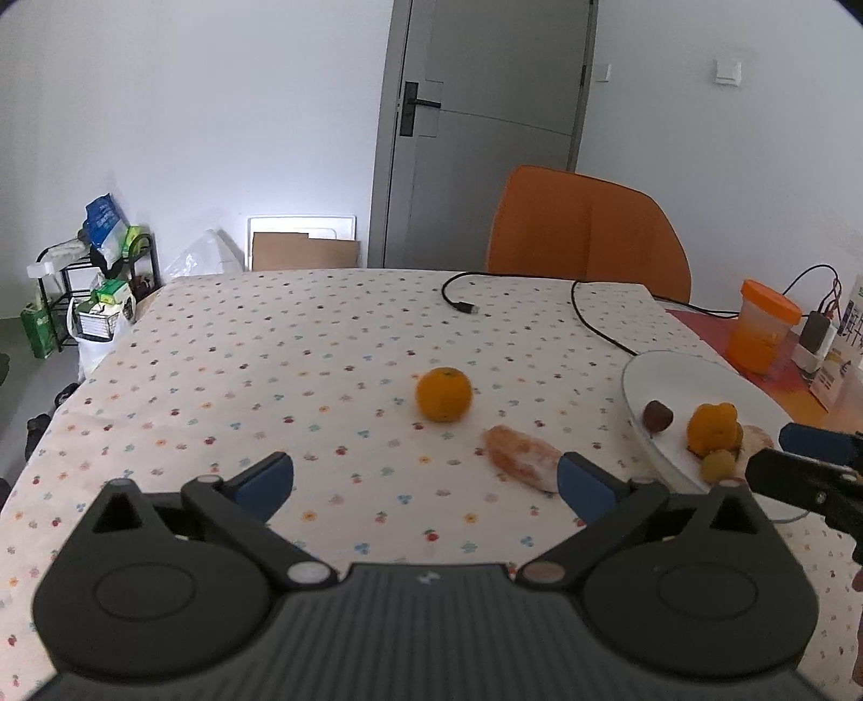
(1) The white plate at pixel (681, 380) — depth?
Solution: ~32.2 cm
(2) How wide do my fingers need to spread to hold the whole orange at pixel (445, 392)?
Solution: ~3.8 cm
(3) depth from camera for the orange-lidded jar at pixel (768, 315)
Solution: ~37.8 cm
